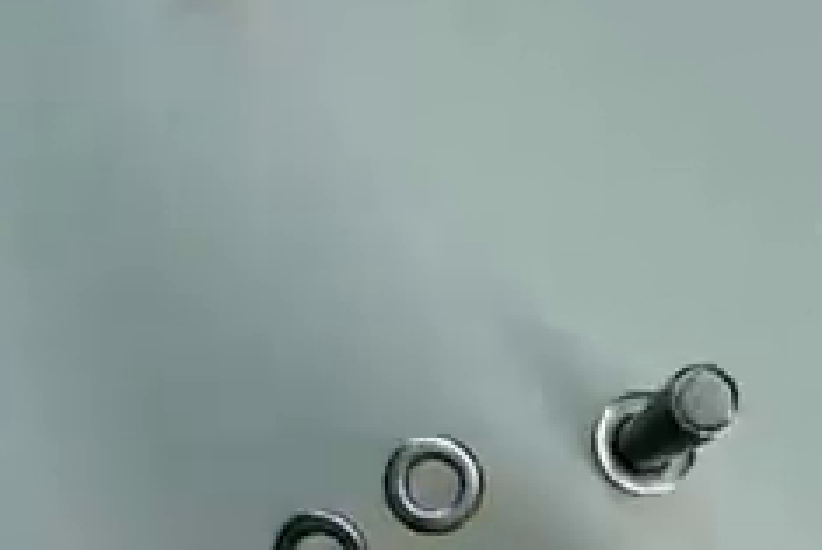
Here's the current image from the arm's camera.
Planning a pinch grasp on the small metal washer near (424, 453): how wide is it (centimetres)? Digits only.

2

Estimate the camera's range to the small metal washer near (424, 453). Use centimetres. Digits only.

15

